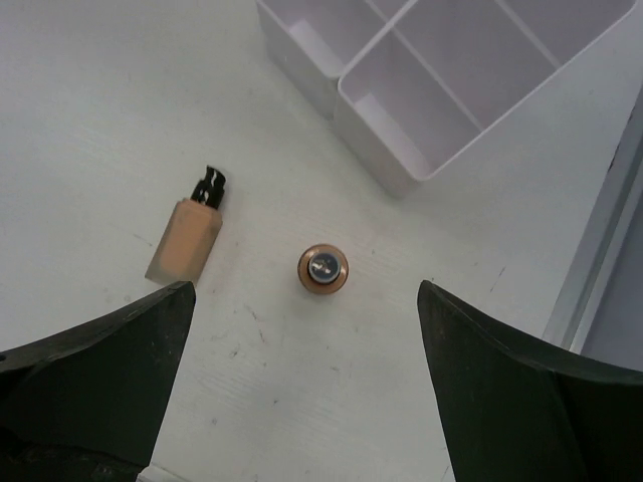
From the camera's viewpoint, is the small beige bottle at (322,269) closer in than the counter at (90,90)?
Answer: Yes.
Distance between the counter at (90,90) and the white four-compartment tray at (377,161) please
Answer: ~10 in.
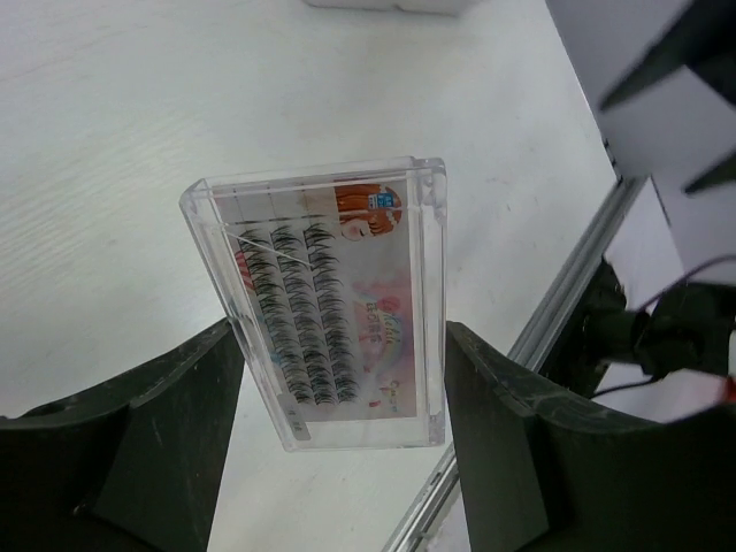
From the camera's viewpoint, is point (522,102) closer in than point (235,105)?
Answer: No.
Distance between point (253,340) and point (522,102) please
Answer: ~18 in.
